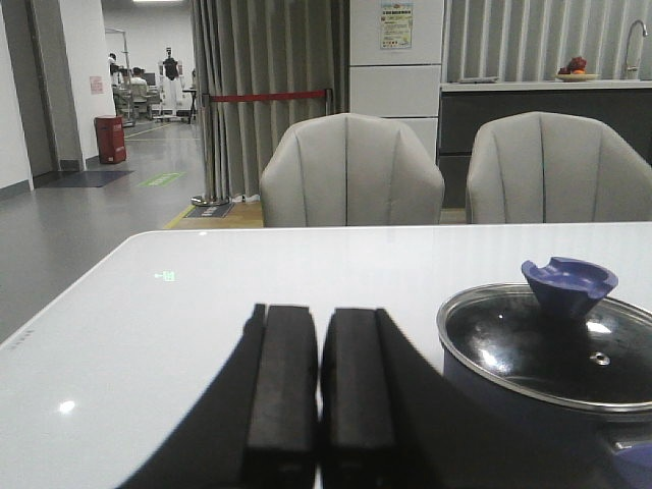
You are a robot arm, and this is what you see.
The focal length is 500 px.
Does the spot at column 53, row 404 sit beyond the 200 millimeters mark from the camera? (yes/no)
yes

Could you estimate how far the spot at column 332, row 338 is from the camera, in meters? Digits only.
0.103

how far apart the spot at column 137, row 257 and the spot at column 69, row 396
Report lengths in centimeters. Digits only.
35.7

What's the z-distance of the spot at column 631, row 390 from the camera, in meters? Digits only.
0.294

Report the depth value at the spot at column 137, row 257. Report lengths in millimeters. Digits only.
785

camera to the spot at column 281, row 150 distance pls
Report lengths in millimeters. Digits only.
1333

